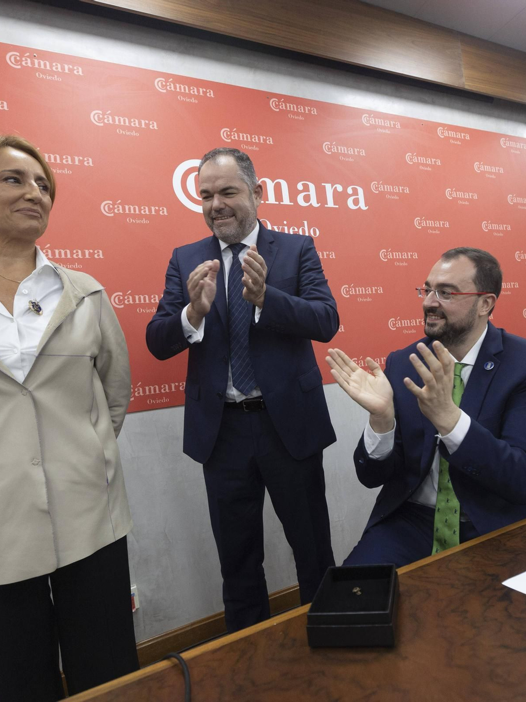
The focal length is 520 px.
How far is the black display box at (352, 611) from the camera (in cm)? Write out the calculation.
Edges: (307, 612), (396, 612)
True size ≈ 12.4 cm
Size in pixels = 396 − 307 = 89 px
Depth = focal length × true size / size in pixels = 520 × 12.4 / 89 = 72.4 cm
